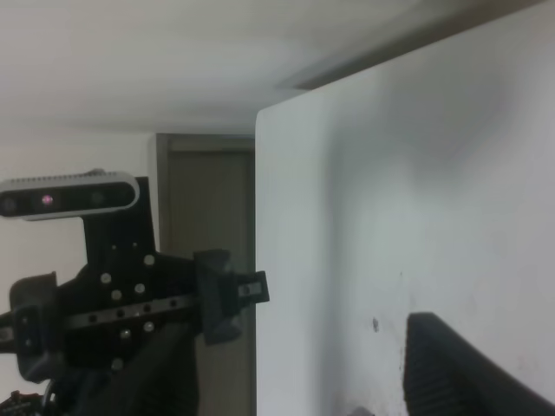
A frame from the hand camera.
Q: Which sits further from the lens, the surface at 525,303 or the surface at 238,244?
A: The surface at 238,244
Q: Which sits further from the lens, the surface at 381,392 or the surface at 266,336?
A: The surface at 266,336
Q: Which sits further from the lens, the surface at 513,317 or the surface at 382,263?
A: The surface at 382,263
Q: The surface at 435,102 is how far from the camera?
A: Roughly 0.339m
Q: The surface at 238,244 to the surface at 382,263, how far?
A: Roughly 0.654m
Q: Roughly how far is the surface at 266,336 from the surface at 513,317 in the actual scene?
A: Roughly 0.509m
